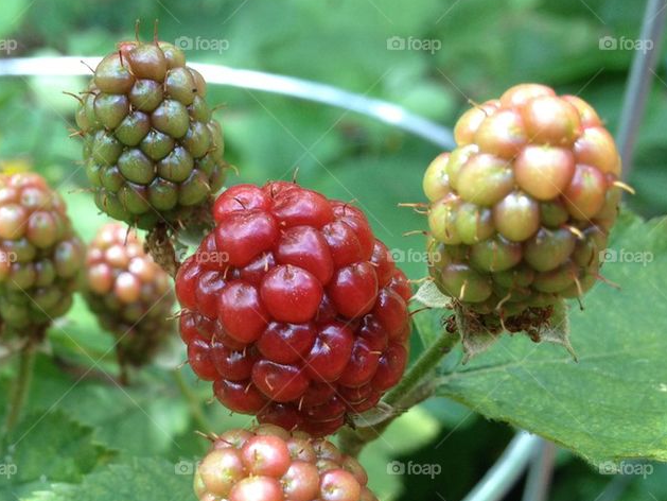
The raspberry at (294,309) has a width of 2.1 cm.
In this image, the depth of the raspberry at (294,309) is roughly 12.2 cm.
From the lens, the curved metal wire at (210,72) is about 19.6 cm away.
